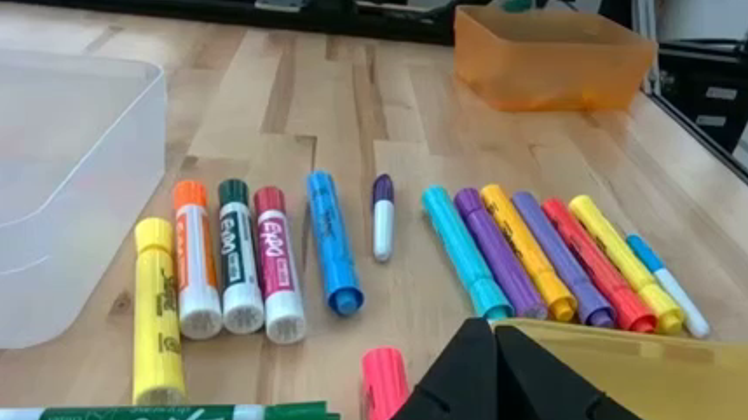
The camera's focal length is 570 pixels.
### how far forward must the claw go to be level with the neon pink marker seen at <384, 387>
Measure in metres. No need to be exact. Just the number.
0.10

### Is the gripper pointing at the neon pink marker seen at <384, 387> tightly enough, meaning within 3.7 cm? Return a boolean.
False

